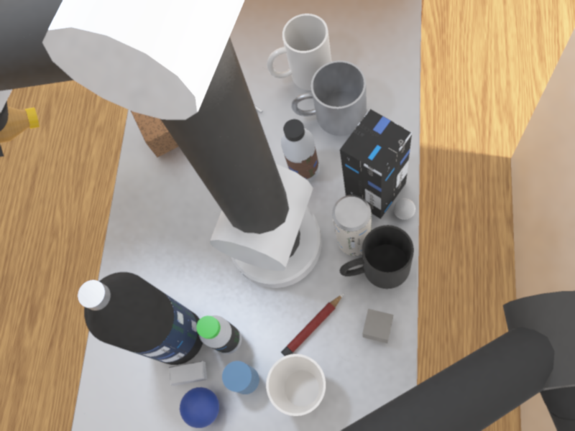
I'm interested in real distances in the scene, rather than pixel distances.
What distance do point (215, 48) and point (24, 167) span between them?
1.712 m

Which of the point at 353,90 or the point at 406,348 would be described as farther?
the point at 353,90

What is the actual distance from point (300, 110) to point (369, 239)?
25.7 cm

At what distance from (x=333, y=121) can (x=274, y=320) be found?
32.5 cm

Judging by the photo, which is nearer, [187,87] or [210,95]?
[187,87]

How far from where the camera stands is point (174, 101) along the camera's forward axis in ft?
1.430

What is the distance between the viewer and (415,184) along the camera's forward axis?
100.1cm

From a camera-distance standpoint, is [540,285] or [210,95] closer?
[210,95]

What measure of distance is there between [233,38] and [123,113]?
0.932m

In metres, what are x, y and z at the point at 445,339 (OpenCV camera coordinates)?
(0.406, 0.319, 1.619)

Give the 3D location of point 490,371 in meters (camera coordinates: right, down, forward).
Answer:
(0.175, 0.134, 0.541)

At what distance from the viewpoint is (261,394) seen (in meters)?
0.926

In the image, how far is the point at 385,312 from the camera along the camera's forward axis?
0.904 m

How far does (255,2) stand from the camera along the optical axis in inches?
45.56

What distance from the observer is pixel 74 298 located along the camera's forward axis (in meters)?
1.790

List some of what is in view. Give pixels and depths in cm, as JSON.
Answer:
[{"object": "cup", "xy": [295, 384], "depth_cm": 92.0}, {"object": "can", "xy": [351, 223], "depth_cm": 85.3}, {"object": "mug", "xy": [384, 257], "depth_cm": 96.5}]

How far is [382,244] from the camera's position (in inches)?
38.16

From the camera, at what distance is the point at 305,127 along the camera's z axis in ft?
3.477
